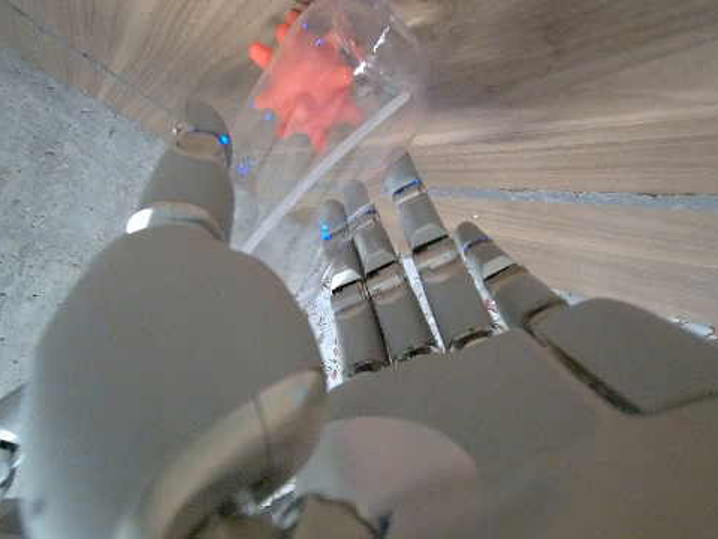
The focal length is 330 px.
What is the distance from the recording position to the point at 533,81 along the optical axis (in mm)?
167

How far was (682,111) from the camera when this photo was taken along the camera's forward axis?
0.491 feet

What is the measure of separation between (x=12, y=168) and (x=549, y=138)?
0.760 metres

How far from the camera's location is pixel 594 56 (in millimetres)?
143

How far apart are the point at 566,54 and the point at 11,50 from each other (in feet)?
2.482

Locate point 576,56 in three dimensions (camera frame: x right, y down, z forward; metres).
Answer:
(0.092, -0.083, 0.146)

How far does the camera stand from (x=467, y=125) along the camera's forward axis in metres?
0.219

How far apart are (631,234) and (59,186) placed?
0.802 metres

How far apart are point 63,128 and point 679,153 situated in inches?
31.01

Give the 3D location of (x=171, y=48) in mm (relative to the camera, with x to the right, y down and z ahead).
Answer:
(-163, -176, 288)

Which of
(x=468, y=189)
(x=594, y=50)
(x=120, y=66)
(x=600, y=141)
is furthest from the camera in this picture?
(x=120, y=66)

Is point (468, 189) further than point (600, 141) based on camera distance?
Yes

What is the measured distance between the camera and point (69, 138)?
0.566 m

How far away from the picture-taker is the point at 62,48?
40.4cm

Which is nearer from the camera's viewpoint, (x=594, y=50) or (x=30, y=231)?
(x=594, y=50)

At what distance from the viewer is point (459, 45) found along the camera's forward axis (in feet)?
0.540

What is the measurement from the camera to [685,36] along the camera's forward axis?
123 millimetres
